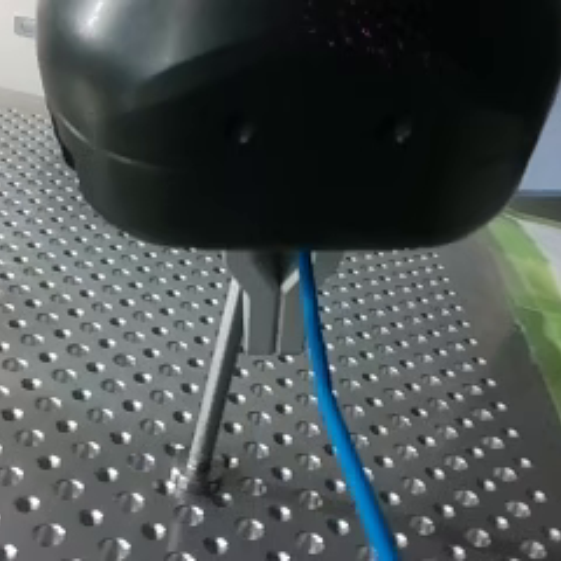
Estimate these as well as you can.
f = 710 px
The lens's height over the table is 17 centimeters.
